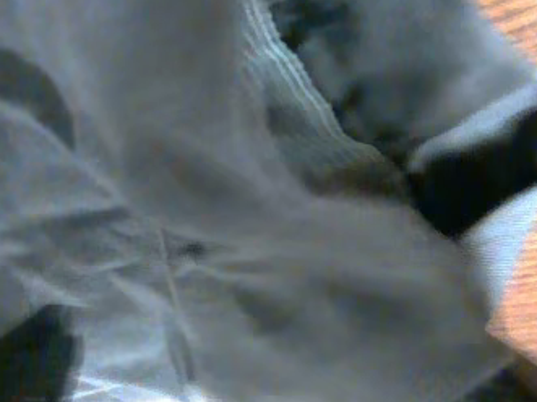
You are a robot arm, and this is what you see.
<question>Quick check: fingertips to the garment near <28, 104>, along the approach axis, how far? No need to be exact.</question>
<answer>29 mm</answer>
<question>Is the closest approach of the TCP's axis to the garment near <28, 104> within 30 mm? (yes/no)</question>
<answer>no</answer>
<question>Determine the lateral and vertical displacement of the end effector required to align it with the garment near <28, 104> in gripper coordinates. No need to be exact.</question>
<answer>45 mm left and 33 mm up</answer>
